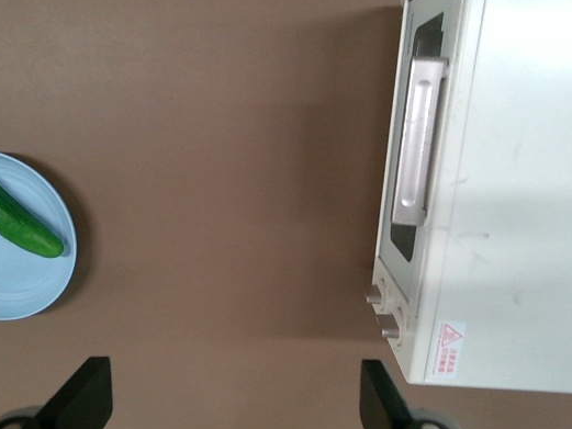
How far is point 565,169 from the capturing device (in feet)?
1.074

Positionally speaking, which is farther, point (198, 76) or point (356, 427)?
point (356, 427)

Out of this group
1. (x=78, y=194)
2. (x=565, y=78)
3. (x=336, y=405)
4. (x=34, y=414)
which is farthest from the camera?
(x=336, y=405)

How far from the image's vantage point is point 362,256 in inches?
22.24

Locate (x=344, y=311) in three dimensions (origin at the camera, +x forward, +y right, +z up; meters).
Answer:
(0.583, 0.079, -0.133)

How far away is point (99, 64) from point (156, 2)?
3.93 inches

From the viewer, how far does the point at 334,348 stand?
0.597m

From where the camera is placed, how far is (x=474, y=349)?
36.5 centimetres

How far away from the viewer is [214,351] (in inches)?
23.36

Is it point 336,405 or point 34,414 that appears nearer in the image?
point 34,414

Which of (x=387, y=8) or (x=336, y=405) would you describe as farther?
(x=336, y=405)

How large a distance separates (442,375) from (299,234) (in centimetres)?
24.8

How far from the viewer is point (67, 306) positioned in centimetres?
57.1

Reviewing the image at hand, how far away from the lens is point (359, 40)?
19.70 inches

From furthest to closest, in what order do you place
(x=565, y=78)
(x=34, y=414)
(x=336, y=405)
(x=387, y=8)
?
(x=336, y=405), (x=387, y=8), (x=565, y=78), (x=34, y=414)

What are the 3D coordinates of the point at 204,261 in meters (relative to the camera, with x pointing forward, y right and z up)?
(0.561, -0.109, -0.063)

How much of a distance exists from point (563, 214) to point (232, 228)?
35.9 centimetres

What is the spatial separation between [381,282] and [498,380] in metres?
0.155

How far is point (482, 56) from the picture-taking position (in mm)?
307

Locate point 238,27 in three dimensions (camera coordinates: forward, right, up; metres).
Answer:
(0.493, -0.056, 0.219)

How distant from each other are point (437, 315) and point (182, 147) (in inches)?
13.72

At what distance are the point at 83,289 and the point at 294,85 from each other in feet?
1.277

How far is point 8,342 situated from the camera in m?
0.582
